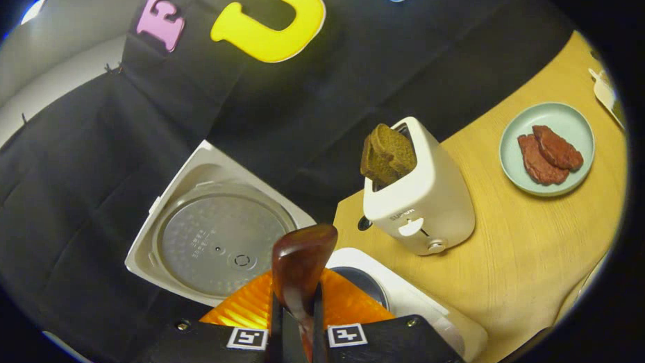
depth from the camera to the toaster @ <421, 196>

254 mm.

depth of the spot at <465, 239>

294 mm.

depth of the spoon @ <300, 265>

88 mm.

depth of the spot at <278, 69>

511 mm.

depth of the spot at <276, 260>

87 mm.

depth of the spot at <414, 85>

456 mm.

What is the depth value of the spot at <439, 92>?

447 mm.

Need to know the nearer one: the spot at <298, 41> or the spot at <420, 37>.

The spot at <420, 37>.

